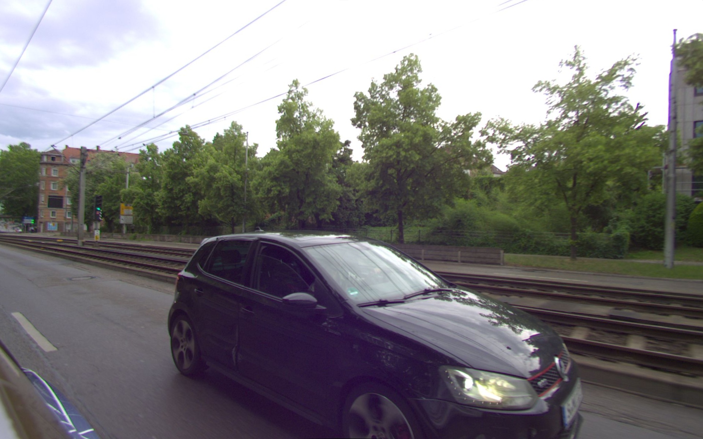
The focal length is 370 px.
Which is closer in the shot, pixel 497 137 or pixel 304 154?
pixel 497 137

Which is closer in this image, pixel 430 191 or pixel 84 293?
pixel 84 293

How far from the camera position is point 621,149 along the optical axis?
14477 millimetres

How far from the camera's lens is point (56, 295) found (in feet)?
26.1

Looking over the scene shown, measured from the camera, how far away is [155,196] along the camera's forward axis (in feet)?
140

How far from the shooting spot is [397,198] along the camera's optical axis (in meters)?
22.0

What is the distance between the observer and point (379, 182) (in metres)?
21.5

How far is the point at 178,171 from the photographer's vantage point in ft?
135

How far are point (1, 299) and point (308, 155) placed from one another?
20.7m

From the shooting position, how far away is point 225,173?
105ft

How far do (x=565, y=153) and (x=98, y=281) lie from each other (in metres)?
17.7

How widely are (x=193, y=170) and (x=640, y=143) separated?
38953 millimetres

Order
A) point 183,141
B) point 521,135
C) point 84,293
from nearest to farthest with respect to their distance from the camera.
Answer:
point 84,293 < point 521,135 < point 183,141

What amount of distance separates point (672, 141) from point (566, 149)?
3.98 m

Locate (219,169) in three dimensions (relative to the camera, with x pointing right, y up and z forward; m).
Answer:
(-11.93, 4.48, 34.38)

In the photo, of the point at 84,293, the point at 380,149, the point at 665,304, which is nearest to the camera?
the point at 665,304

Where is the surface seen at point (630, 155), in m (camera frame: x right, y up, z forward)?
(10.79, 2.32, 13.87)

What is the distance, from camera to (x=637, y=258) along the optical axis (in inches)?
736

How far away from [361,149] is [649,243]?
1808cm

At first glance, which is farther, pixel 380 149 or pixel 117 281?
pixel 380 149

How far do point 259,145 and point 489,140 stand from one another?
22326 millimetres

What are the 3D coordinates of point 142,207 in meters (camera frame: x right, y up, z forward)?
(-26.41, 1.34, 47.33)

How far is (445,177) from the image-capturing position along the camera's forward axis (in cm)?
2221
